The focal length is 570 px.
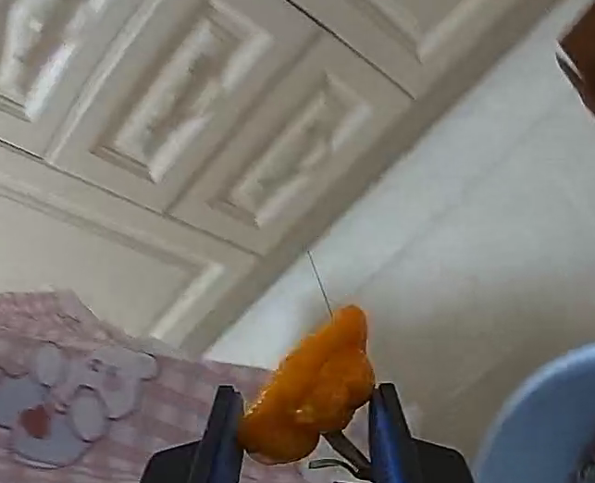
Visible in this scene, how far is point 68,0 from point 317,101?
403 mm

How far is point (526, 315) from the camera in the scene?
734 millimetres

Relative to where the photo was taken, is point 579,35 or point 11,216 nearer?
point 579,35

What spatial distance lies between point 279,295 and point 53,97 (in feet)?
1.95

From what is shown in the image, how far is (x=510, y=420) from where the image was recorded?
0.43 m

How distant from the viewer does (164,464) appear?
0.314 feet

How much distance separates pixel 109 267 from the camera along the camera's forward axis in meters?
0.99

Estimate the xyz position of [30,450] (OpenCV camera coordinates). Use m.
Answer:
(-0.152, 0.117, 0.284)

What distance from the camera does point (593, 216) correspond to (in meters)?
0.70

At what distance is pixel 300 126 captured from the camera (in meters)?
0.89

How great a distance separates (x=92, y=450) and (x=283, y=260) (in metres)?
0.80

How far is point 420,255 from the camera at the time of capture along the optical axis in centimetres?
91.2

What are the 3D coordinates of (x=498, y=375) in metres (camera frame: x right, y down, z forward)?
(0.275, 0.182, 0.736)

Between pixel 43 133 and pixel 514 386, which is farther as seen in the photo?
pixel 43 133

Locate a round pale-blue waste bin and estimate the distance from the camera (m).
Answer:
(514, 419), 0.428 m

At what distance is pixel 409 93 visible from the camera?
2.959ft

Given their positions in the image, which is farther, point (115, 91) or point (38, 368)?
point (115, 91)

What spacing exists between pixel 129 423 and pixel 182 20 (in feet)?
1.85
